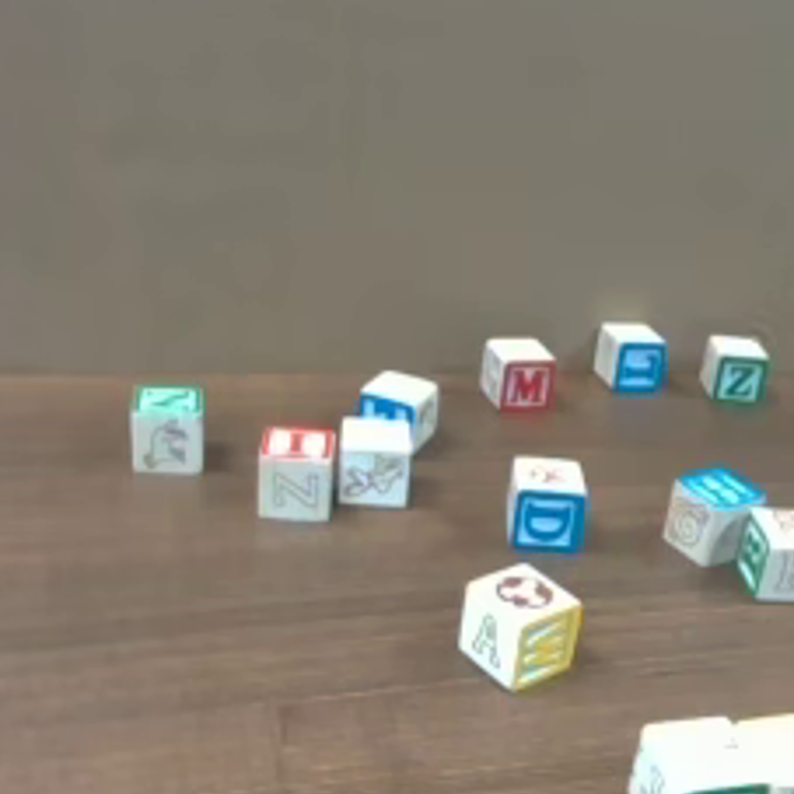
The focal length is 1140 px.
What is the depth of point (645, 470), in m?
0.57
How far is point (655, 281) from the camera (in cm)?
66.4
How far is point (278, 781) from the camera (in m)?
0.35
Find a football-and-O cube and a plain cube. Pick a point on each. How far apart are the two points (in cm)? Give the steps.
Football-and-O cube: pixel (299, 449), depth: about 47.8 cm
Plain cube: pixel (166, 403), depth: about 49.7 cm
Offset in the image plane: about 6.6 cm
Depth offset = 49.7 - 47.8 = 1.9 cm
Straight-line distance = sqrt(offset in the image plane^2 + depth offset^2) = sqrt(6.6^2 + 1.9^2) = 6.9 cm
